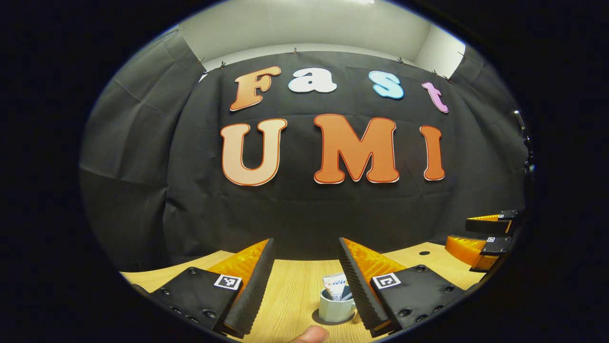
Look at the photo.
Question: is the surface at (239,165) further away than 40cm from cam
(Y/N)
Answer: Y

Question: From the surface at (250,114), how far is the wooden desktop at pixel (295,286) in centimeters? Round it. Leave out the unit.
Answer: 81

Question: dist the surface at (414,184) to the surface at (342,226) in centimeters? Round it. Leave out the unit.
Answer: 41

